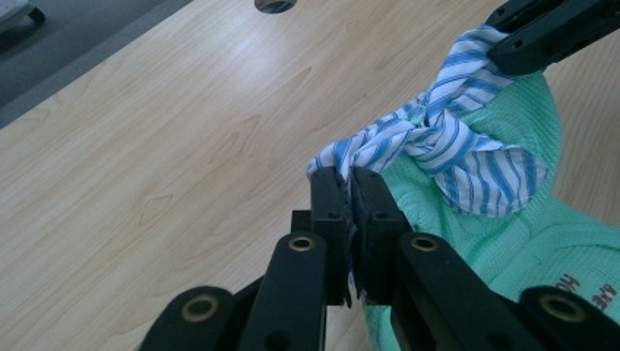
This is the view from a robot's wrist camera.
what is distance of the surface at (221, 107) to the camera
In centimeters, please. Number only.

29.0

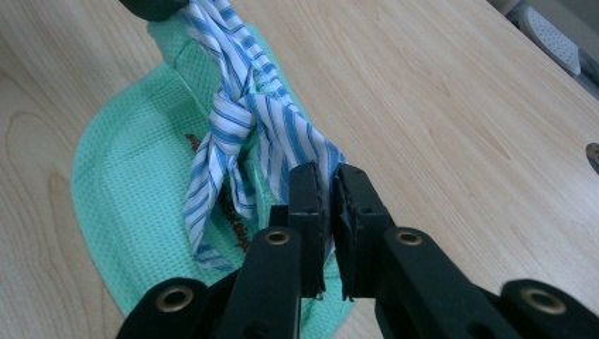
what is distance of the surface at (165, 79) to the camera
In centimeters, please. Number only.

19.4

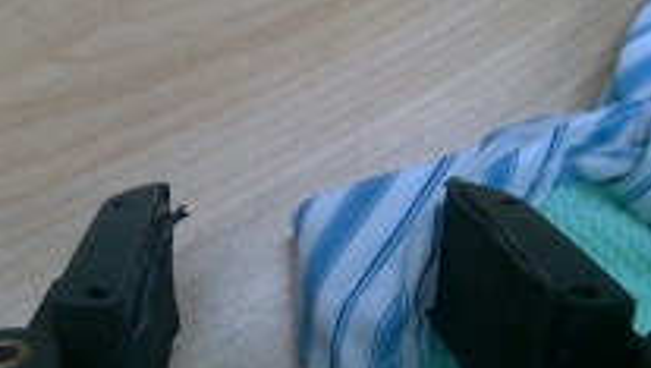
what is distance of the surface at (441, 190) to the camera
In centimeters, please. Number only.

10.0

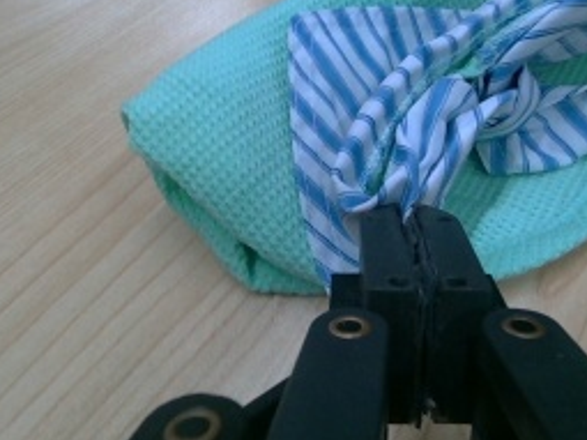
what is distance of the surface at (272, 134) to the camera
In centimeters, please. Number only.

13.5

